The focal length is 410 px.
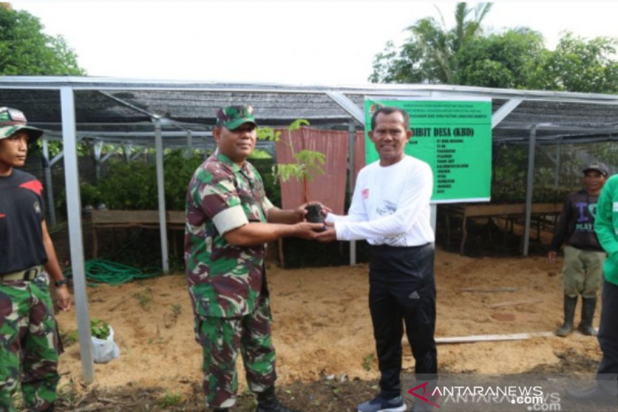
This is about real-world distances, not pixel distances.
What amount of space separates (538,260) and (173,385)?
6901mm

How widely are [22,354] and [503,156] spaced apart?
13283mm

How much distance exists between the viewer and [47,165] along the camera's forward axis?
403 inches

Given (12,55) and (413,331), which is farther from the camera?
(12,55)

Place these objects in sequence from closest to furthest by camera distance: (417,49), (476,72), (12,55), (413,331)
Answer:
(413,331)
(12,55)
(476,72)
(417,49)

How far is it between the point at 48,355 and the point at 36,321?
0.82 ft

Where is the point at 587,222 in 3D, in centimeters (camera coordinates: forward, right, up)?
(399, 273, -16)

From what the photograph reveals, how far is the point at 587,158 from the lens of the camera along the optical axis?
1120 cm

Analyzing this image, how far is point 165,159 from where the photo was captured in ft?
28.0

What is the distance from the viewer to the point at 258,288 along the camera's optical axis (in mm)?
2541

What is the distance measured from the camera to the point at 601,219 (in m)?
2.65

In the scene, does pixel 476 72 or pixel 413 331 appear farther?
pixel 476 72

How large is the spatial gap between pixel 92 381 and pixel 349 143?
14.5ft

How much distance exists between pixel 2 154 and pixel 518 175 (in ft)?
42.8

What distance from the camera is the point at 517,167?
1259cm

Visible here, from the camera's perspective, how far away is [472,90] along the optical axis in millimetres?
3572

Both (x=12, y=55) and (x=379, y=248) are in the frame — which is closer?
(x=379, y=248)

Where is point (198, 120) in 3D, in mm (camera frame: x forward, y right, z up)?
(6176, -1686, 1295)

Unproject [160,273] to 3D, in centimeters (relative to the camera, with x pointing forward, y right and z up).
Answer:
(677, -247, -112)

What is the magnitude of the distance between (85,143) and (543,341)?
14562 millimetres

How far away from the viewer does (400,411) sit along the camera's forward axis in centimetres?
276

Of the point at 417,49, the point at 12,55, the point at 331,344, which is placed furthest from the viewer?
the point at 417,49

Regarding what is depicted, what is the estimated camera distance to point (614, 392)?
109 inches
